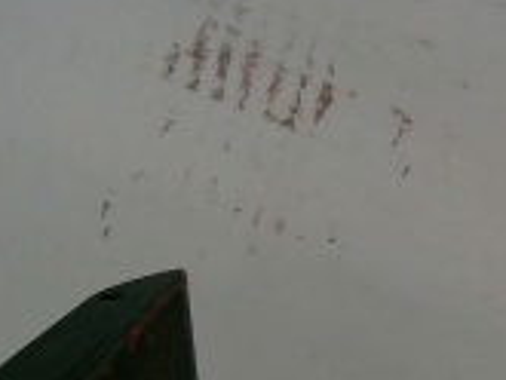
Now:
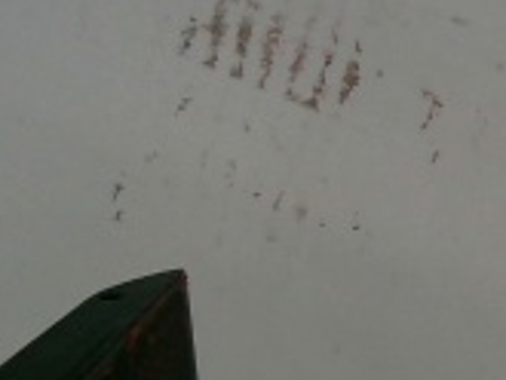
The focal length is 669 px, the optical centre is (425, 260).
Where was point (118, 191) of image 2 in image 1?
[105, 208]
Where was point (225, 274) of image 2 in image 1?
[208, 286]
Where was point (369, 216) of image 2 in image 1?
[344, 228]
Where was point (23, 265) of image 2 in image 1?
[15, 280]
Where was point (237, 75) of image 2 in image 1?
[218, 97]
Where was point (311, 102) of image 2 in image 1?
[288, 122]
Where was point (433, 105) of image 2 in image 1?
[403, 123]
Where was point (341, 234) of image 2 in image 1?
[318, 246]
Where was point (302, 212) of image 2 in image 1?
[280, 226]
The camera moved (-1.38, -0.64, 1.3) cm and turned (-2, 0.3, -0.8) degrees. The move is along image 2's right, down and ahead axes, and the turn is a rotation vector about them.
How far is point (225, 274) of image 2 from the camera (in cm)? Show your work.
Same point in image 1: (208, 286)
Lens distortion: small
Corrected for the turn = (208, 286) rotated by (2, -0.3, 0.8) degrees = (204, 260)
Shift in x = 204 - 225 = -21 px
Pixels from centre = 204 - 425 = -221 px
Depth = (focal length * move right - pixels from centre * move ahead) / shift = (669 * (-1.38) - (-221) * 1.3) / (-21) = (-923.22 - (-287.3)) / (-21) = -635.92 / (-21) = 30.3 cm
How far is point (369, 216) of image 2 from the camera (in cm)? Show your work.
Same point in image 1: (344, 228)
Lens distortion: small
Corrected for the turn = (344, 228) rotated by (2, -0.3, 0.8) degrees = (341, 203)
Shift in x = 341 - 369 = -28 px
Pixels from centre = 341 - 425 = -84 px
Depth = (focal length * move right - pixels from centre * move ahead) / shift = (669 * (-1.38) - (-84) * 1.3) / (-28) = (-923.22 - (-109.2)) / (-28) = -814.02 / (-28) = 29.1 cm
